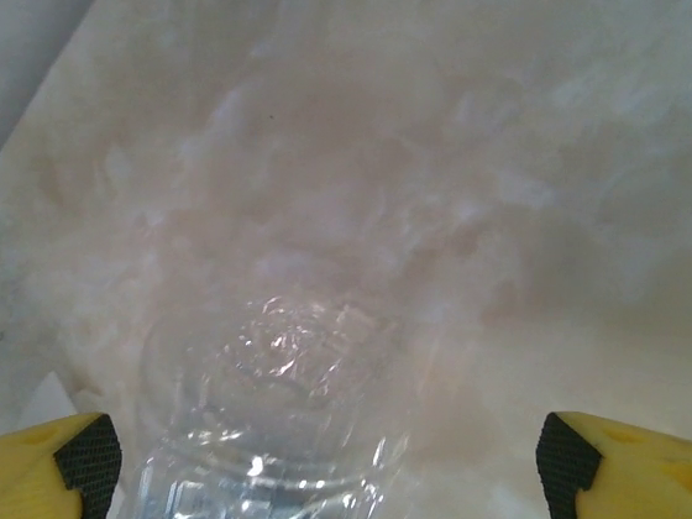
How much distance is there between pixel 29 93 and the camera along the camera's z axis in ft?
0.683

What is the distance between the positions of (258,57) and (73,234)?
0.116m

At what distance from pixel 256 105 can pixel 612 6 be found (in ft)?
0.311

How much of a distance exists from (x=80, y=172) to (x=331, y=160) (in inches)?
4.58

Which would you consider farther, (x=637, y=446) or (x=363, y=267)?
(x=363, y=267)

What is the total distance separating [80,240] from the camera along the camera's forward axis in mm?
198

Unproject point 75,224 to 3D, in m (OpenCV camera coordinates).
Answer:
(-0.113, -0.015, 0.198)

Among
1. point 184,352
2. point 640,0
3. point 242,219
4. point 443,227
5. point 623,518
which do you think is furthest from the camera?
point 184,352

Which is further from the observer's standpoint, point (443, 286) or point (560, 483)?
point (443, 286)

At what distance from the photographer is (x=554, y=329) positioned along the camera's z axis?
0.118 m

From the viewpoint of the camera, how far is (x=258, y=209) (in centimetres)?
15.3

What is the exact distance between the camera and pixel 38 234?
0.212 metres

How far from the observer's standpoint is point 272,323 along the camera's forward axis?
0.515 feet

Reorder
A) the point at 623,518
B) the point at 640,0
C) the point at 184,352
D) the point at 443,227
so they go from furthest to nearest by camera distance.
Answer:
the point at 184,352 > the point at 443,227 > the point at 640,0 > the point at 623,518

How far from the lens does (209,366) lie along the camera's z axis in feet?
0.569

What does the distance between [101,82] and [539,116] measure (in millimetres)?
155

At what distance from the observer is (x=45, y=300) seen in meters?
0.217

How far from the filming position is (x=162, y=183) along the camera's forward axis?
0.560 feet

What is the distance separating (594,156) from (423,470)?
9.4 cm

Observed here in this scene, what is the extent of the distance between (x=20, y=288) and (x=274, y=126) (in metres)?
0.166

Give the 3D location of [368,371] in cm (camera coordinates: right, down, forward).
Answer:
(0.7, 3.3, 14.3)

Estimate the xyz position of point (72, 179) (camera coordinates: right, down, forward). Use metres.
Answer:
(-0.113, -0.033, 0.195)

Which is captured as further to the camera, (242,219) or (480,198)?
(242,219)
